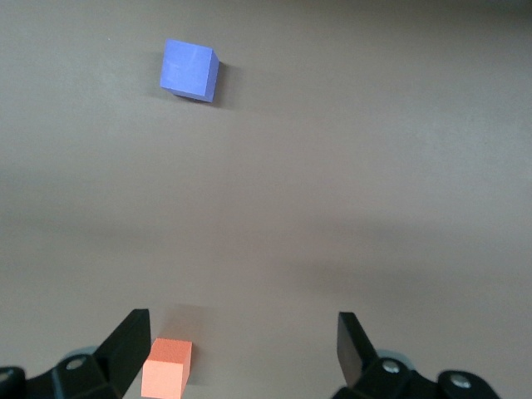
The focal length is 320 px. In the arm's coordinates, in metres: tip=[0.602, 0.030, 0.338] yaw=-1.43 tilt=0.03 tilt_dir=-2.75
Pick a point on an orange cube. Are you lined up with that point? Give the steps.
Orange cube: pixel (166, 367)
Where the gripper would land: (257, 209)
Offset right in the image ≈ -0.139 m
Offset up in the image ≈ -0.232 m
Image right, in the arm's axes = (cos(yaw), sin(yaw)) = (cos(-1.43), sin(-1.43)) = (0.140, -0.990)
Image up, in the arm's axes = (-sin(yaw), cos(yaw)) = (0.990, 0.140)
Move = offset right · image right + offset up · image up = -0.139 · (0.140, -0.990) + (-0.232) · (0.990, 0.140) = (-0.249, 0.105) m
Goal = tip + move = (0.602, 0.030) + (-0.249, 0.105) = (0.353, 0.135) m
Length of the move = √((-0.249)² + 0.105²) = 0.270 m
Lined up (within 0.02 m)? 0.270 ≥ 0.02, so no
